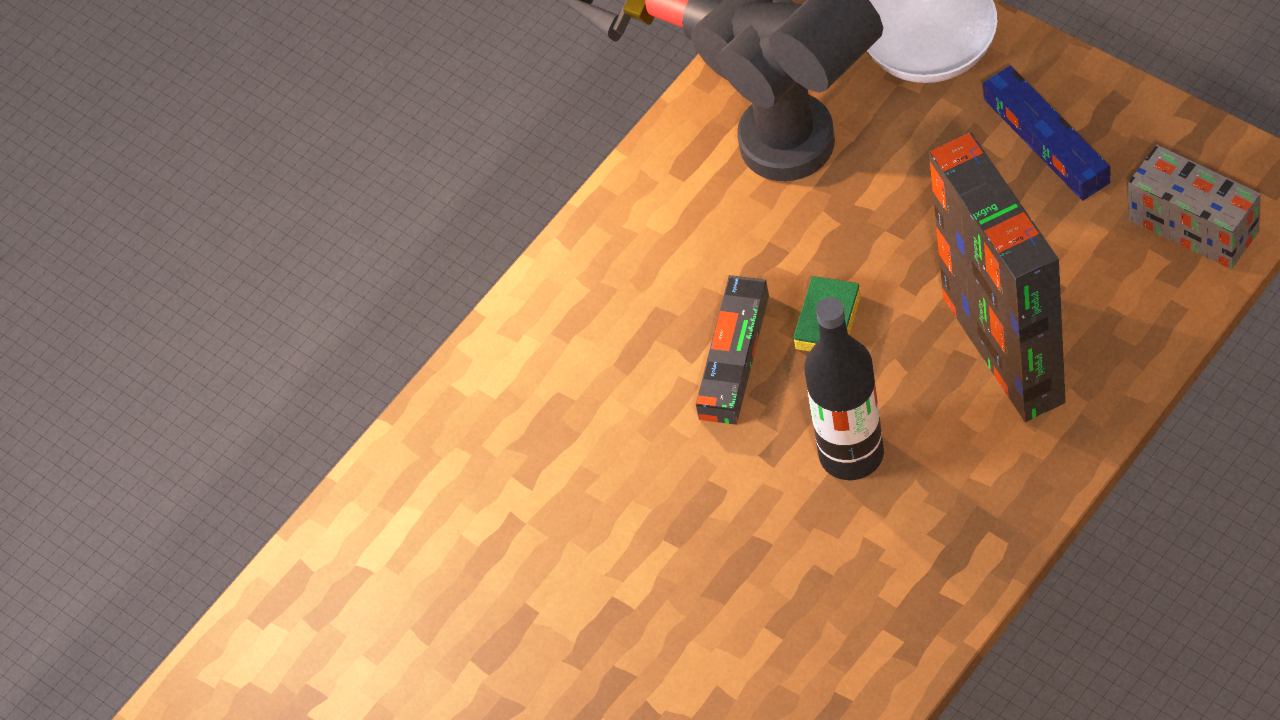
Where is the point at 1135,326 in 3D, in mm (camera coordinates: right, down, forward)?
(579, -39, 3995)

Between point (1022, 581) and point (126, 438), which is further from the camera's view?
point (126, 438)

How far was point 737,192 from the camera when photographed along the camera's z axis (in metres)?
4.17

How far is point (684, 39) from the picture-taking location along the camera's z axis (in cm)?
519.1

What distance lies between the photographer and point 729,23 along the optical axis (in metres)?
4.08

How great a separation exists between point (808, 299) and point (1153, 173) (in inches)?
16.96

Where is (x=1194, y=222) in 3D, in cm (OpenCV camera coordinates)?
(64.7, -16.1, 399.0)

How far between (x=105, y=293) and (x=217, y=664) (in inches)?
50.59

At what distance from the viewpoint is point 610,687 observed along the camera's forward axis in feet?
12.56

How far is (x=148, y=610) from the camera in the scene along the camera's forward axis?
4.77 m

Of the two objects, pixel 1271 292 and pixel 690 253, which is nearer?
pixel 690 253

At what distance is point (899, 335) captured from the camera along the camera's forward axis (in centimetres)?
403.1

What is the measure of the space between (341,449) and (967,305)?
1.23 metres

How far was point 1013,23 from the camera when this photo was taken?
425.8cm

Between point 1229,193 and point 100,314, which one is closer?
point 1229,193

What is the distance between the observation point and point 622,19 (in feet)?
13.83

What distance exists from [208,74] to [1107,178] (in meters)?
1.72

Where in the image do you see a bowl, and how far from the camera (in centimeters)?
(932,37), 425.8 centimeters
